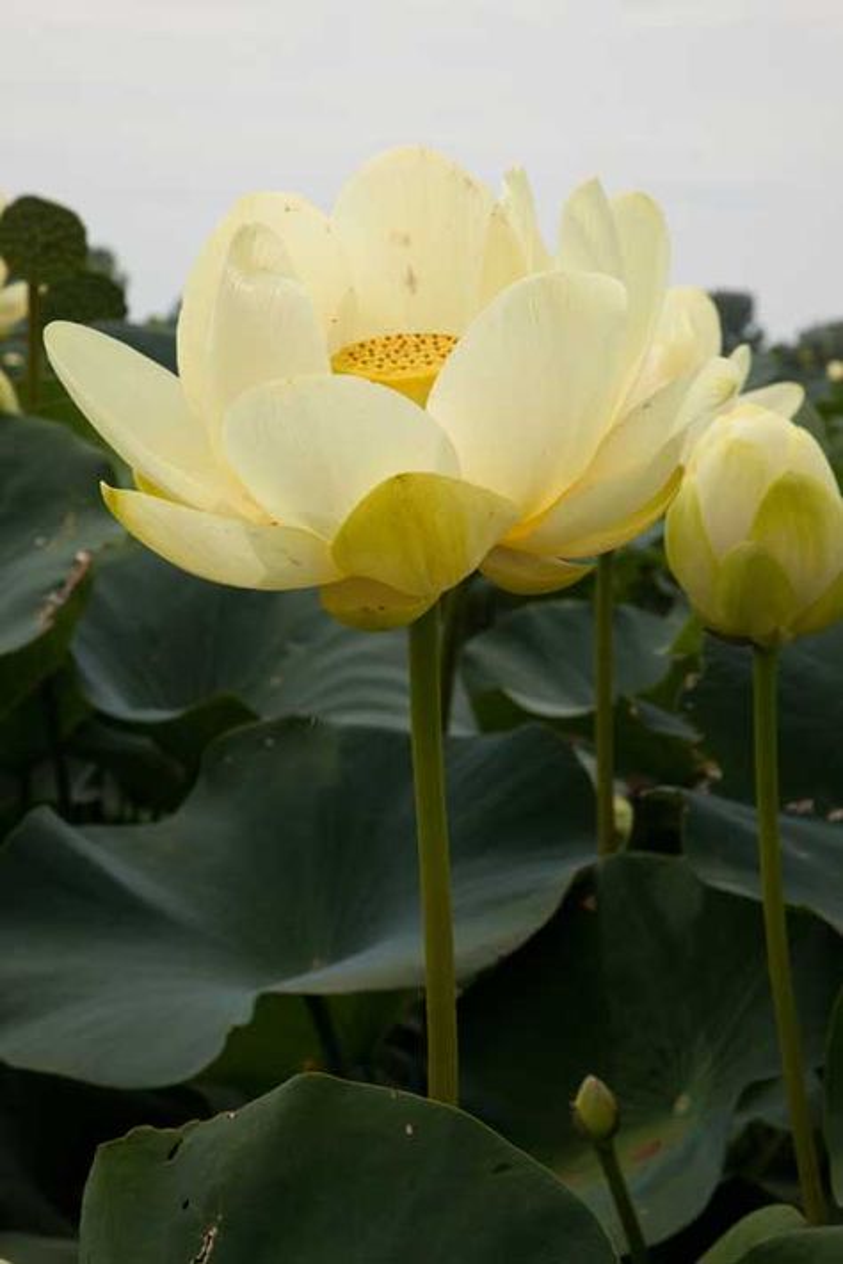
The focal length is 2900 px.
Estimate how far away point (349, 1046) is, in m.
1.21
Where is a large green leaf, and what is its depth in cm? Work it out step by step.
Location: (226, 655)
Opposite edges: (77, 630), (465, 704)
Size in the image = √((465 - 77)² + (704 - 630)²) = 395 px
True size ≈ 21.2 cm
Distance = focal length · true size / size in the image = 2900 · 21.2 / 395 = 155.6 cm
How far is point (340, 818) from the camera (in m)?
1.28
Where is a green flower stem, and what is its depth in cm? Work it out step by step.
Location: (779, 928)
Opposite edges: (753, 651), (811, 1222)
Size in the image = √((811 - 753)² + (1222 - 651)²) = 574 px
True size ≈ 19.4 cm
Distance = focal length · true size / size in the image = 2900 · 19.4 / 574 = 98.0 cm
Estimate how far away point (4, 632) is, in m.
1.28
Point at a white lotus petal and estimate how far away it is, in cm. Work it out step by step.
Location: (534, 384)
Opposite edges: (489, 488), (584, 272)
Size in the image = √((584 - 489)² + (488 - 272)²) = 236 px
True size ≈ 6.8 cm
Distance = focal length · true size / size in the image = 2900 · 6.8 / 236 = 83.6 cm
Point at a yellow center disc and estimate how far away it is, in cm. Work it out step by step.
Location: (397, 361)
Opposite edges: (331, 361), (447, 358)
Size in the image = √((447 - 331)² + (361 - 358)²) = 116 px
True size ≈ 3.6 cm
Distance = focal length · true size / size in the image = 2900 · 3.6 / 116 = 90.0 cm
